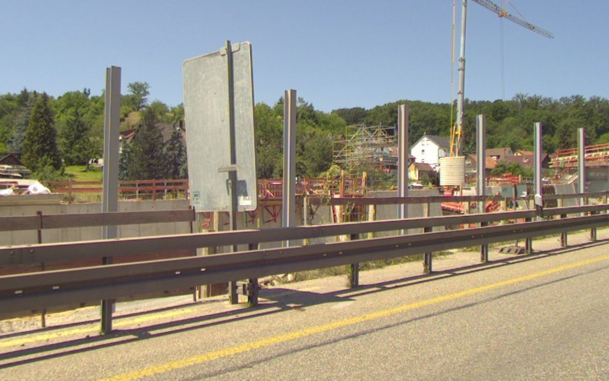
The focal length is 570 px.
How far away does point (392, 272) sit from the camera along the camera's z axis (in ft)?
32.1

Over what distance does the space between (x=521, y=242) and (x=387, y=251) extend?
5.83 metres

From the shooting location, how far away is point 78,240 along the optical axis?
5.29m

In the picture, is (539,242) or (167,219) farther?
(539,242)

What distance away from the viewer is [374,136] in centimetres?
6375

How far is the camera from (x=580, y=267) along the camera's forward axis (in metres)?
10.6

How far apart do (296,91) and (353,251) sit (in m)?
7.29

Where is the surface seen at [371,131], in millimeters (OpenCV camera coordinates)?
(7051, -6224, 63510)

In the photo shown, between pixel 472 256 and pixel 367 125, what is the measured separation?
175 feet

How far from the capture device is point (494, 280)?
29.9ft

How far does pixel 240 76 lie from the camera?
713cm

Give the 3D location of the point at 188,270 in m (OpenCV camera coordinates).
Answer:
(-7.45, 4.92, 36.16)

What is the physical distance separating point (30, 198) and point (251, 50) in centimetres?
2648

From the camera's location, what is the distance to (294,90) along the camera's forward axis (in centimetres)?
1451

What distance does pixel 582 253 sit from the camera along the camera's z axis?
1262 centimetres

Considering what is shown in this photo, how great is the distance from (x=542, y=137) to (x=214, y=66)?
21224mm

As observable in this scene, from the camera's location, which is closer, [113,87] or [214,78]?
[214,78]

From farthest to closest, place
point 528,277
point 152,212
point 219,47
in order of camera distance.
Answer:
point 528,277
point 219,47
point 152,212

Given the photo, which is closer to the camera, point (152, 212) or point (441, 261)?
point (152, 212)

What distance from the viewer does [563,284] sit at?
892 cm

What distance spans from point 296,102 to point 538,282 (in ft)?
24.4

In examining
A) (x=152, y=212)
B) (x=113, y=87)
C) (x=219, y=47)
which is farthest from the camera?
(x=113, y=87)

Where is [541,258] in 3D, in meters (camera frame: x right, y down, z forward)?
(4.48, 1.25, 11.70)
